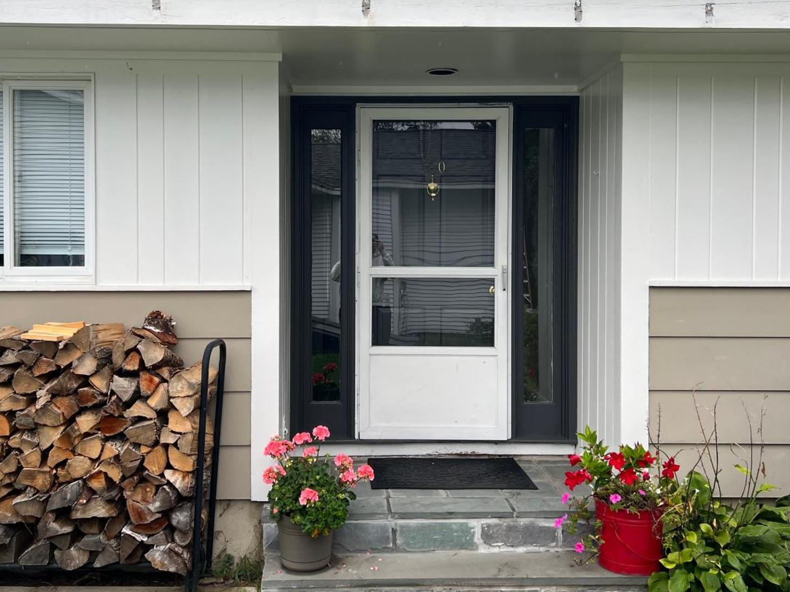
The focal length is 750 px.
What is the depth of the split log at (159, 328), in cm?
331.6
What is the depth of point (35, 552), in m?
3.031
